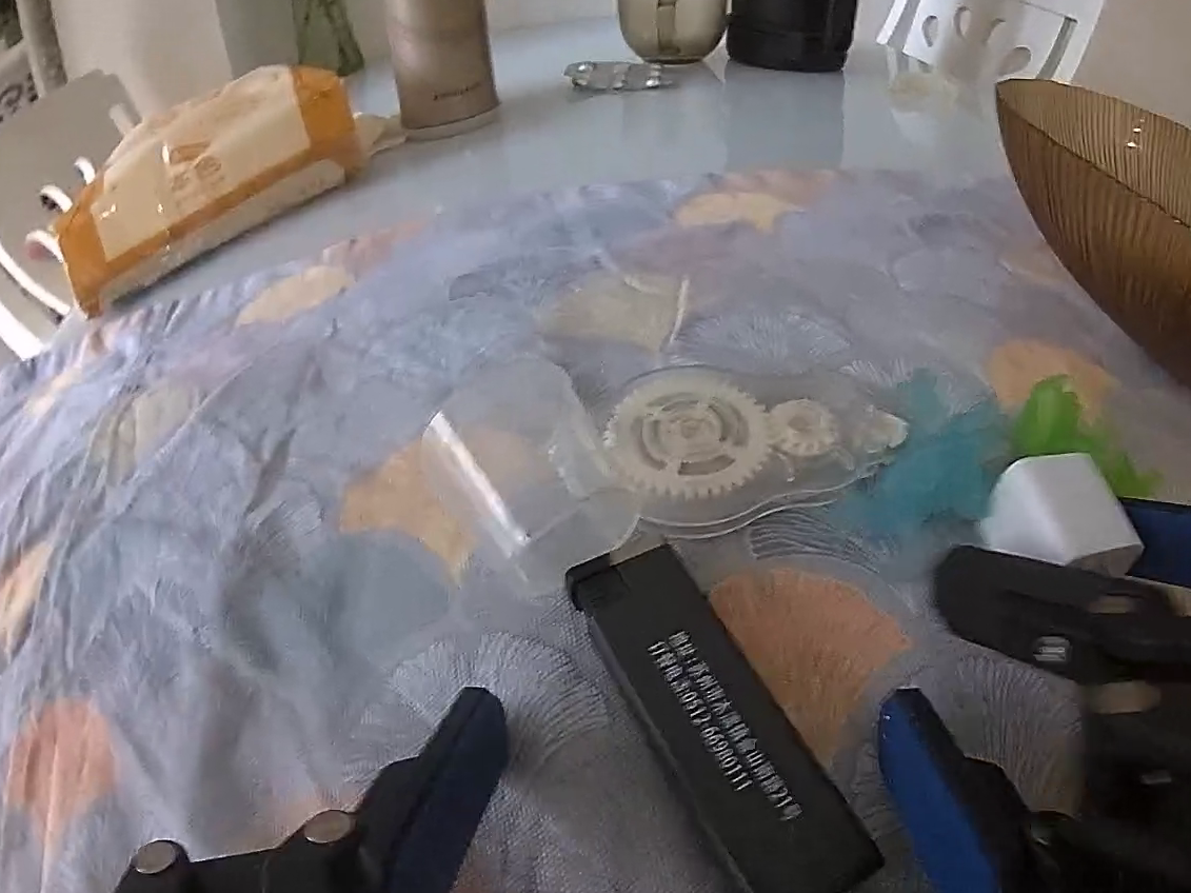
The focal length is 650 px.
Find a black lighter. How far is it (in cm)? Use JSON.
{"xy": [767, 808], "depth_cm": 10.1}
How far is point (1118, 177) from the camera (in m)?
0.251
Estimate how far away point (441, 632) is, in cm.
13.3
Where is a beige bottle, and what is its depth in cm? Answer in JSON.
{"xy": [421, 42], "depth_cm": 30.0}
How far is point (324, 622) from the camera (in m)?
0.133
